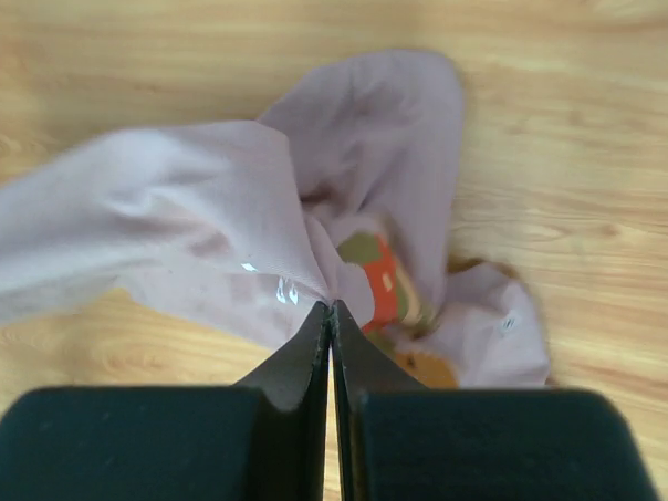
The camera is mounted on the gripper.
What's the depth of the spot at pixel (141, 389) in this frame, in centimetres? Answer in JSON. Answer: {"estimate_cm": 3.4}
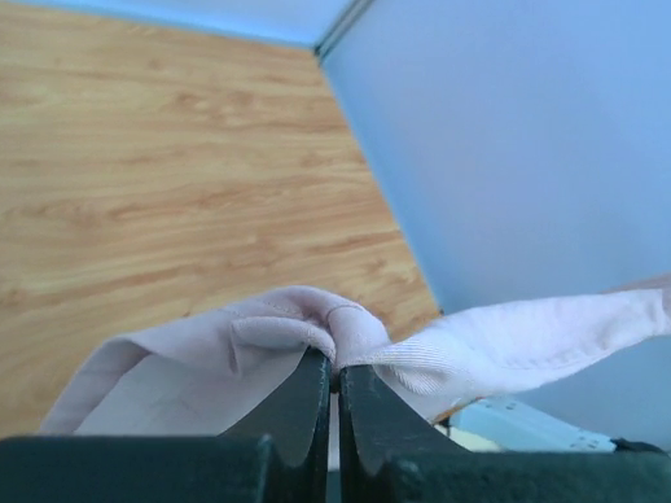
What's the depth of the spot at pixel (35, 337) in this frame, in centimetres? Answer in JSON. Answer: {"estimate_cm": 54.2}
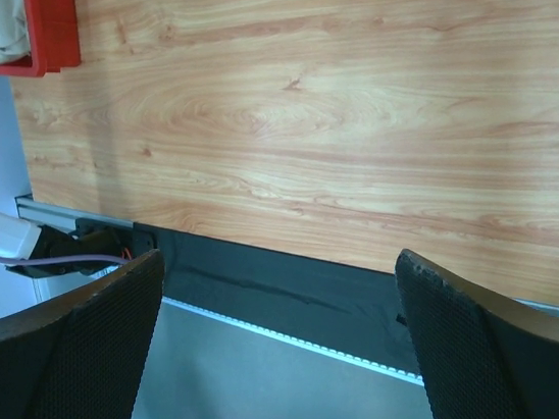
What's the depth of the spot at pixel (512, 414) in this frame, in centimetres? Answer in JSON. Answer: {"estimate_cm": 7.4}
